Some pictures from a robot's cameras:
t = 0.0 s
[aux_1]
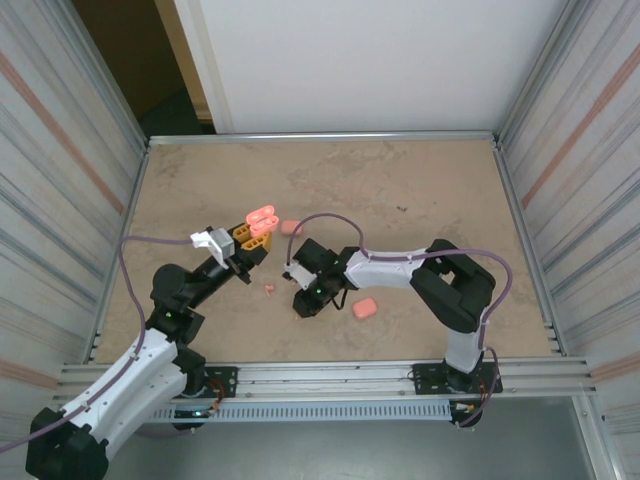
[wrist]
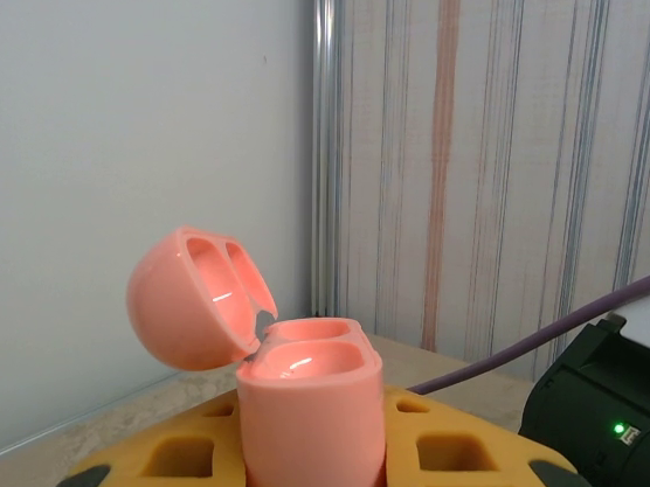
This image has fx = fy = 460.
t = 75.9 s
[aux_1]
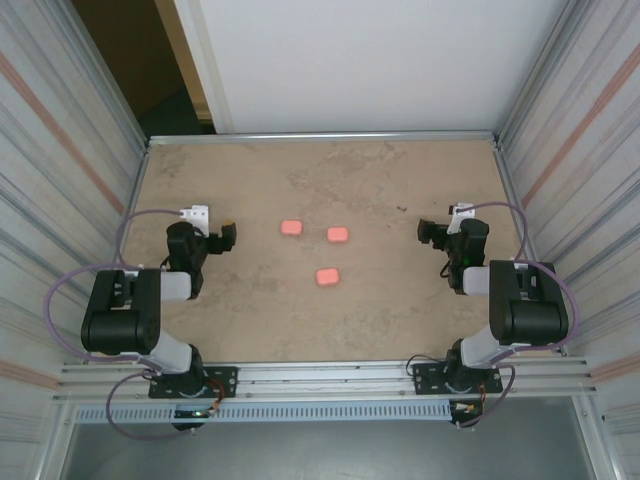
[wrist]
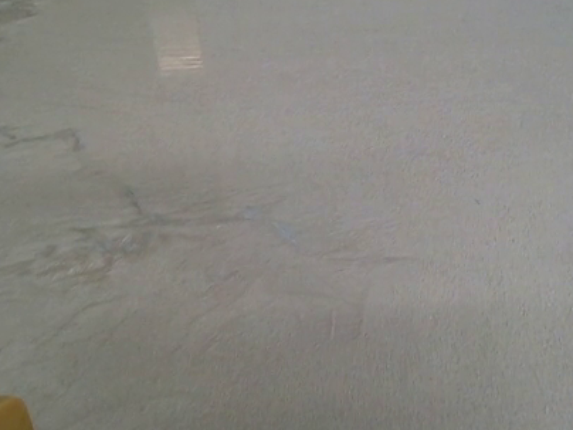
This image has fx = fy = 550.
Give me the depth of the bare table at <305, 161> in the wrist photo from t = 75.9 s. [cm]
about 23.5 centimeters
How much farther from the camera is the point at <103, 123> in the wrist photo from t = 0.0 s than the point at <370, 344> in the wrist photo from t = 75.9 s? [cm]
46.7 centimeters
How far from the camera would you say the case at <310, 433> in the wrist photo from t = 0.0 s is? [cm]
about 5.6 centimeters
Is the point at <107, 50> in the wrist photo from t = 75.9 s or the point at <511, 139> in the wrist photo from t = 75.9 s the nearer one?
the point at <511, 139> in the wrist photo from t = 75.9 s
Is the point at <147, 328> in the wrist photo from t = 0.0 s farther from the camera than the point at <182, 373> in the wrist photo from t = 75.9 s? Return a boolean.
false
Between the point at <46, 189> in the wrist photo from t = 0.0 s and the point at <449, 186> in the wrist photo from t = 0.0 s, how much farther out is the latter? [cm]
about 22.7 centimeters
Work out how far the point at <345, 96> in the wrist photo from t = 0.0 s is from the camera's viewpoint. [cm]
about 92.8 centimeters
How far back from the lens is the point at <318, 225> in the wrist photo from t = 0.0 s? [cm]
about 99.9 centimeters
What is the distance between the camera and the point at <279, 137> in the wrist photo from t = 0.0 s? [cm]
about 94.4 centimeters
